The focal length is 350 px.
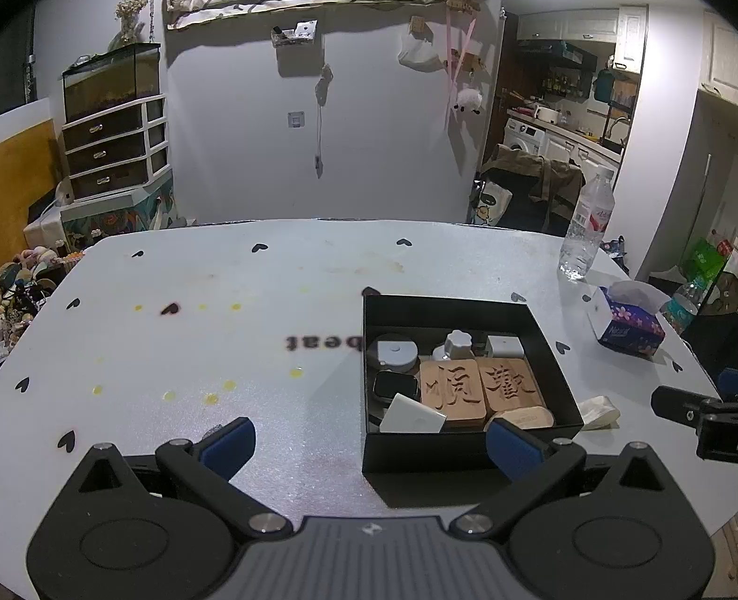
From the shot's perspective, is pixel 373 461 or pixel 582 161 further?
pixel 582 161

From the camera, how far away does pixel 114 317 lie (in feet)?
1.380

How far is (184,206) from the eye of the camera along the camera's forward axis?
1182 mm

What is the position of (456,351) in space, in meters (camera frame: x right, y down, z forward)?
(0.096, 0.056, 0.374)

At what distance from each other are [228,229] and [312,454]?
493mm

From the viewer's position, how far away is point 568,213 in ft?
3.950

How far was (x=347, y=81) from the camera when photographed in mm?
1002

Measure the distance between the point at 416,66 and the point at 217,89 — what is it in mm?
660

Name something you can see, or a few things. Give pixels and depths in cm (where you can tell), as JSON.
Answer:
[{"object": "black open box", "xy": [447, 306], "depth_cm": 39.1}, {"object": "small white knob", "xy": [458, 343], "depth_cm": 37.2}, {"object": "table", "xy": [183, 352], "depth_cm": 38.1}, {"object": "smartwatch", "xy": [394, 385]}]

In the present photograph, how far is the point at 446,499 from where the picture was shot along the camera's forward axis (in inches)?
10.41

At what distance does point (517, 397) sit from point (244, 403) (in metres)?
0.283

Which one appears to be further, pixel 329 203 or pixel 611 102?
pixel 611 102

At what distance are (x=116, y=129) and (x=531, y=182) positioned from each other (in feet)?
4.631

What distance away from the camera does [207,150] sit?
1077 millimetres

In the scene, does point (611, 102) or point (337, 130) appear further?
point (611, 102)

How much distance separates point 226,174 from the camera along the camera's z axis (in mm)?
1141

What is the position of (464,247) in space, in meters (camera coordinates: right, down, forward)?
(0.178, -0.100, 0.635)

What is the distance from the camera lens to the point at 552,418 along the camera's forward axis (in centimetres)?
29.0
